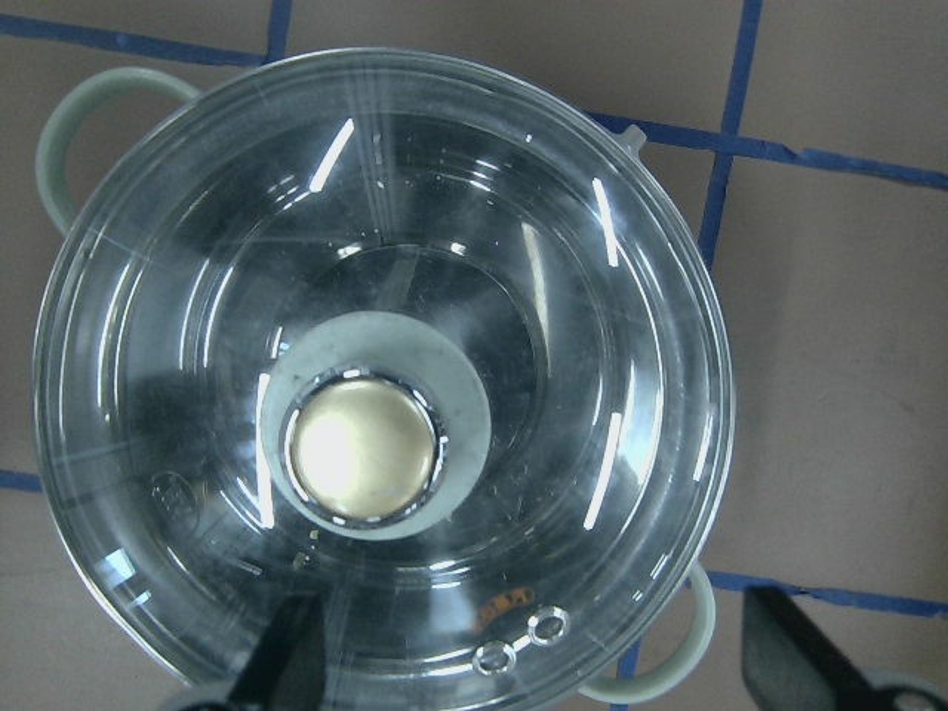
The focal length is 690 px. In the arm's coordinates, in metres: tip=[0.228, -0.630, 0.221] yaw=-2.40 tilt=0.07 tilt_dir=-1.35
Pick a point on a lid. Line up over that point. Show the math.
Lid: pixel (382, 348)
Spot straight below the gripper: (492, 463)
Gap right in the image ≈ -0.036 m
Gap up in the image ≈ 0.060 m
Image right, in the arm's axes = (cos(yaw), sin(yaw)) = (cos(-2.40), sin(-2.40)) = (-0.737, -0.675)
Image up, in the arm's axes = (-sin(yaw), cos(yaw)) = (0.675, -0.737)
Move = gap right × image right + gap up × image up = -0.036 × (-0.737, -0.675) + 0.060 × (0.675, -0.737) = (0.067, -0.020) m
New position = tip + move = (0.228, -0.630) + (0.067, -0.020) = (0.295, -0.650) m
Length of the move = √(0.067² + (-0.020)²) = 0.070 m
Lined up to begin with (within 0.02 m)? 0.070 ≥ 0.02, so no
